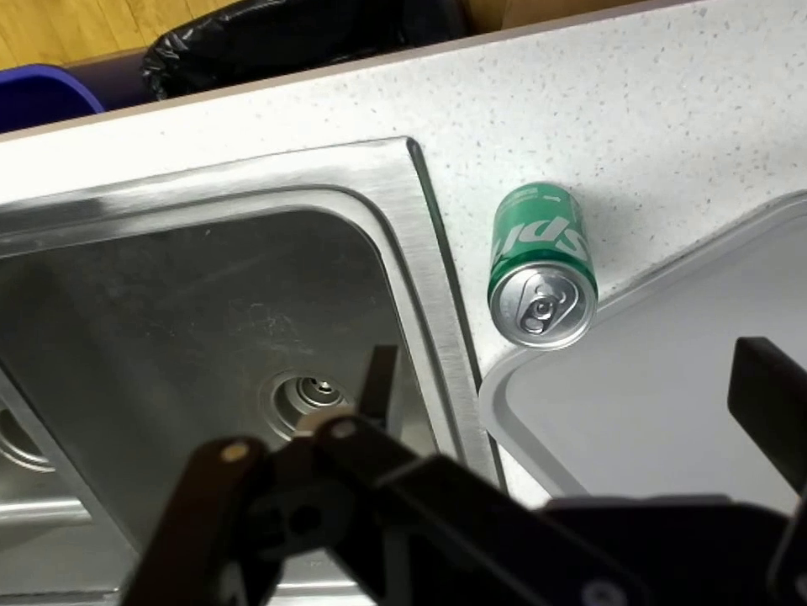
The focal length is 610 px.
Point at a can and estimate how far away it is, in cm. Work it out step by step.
Position in the image: (544, 289)
Opposite edges: (491, 266), (592, 266)
Size in pixels = 592 - 491 = 101 px
Real size: about 5.1 cm
Depth = focal length * real size / size in pixels = 610 * 5.1 / 101 = 30.8 cm
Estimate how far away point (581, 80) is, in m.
0.351
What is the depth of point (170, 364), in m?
0.671
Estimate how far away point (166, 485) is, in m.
0.702
